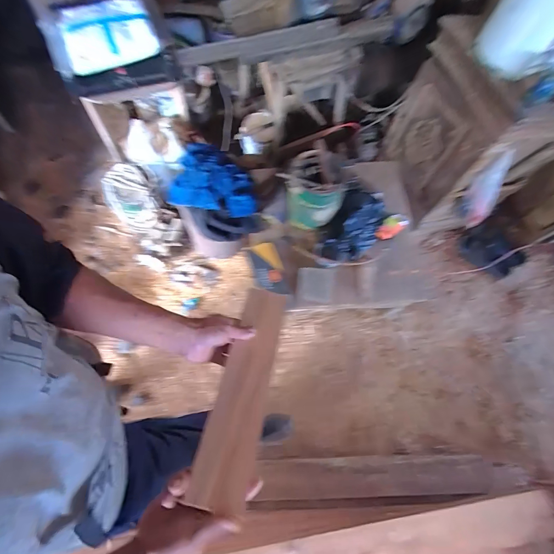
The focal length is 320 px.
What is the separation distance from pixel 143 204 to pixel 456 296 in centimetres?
159.7

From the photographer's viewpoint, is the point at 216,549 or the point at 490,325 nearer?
the point at 216,549

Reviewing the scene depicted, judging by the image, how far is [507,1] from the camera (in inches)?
40.33

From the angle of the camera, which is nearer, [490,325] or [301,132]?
[490,325]

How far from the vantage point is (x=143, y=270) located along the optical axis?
62.34 inches

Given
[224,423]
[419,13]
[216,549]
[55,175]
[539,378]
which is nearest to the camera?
[224,423]

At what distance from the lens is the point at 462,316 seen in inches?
60.60

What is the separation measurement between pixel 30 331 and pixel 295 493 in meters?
1.14

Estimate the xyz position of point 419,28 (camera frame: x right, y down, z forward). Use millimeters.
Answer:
(615, -1071, 1363)

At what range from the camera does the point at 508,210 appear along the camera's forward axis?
1.55 metres

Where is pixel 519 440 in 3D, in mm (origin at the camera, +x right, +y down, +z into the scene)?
(1059, 715, 1381)

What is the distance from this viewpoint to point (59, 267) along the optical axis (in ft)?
1.41

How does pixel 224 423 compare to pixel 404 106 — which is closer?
pixel 224 423

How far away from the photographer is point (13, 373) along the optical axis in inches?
9.56

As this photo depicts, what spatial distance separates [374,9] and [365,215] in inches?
35.29

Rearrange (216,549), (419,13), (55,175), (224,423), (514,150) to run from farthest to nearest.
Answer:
(55,175) → (419,13) → (514,150) → (216,549) → (224,423)

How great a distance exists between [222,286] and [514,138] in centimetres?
129.9

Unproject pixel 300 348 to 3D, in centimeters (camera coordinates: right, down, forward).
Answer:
(10.9, 33.6, 148.4)

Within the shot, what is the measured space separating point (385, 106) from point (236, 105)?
3.162 ft

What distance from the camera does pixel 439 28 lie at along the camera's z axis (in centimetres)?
121.9

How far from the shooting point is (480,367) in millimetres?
1489

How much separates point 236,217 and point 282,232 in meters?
0.21

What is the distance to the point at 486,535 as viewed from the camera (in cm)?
99.6
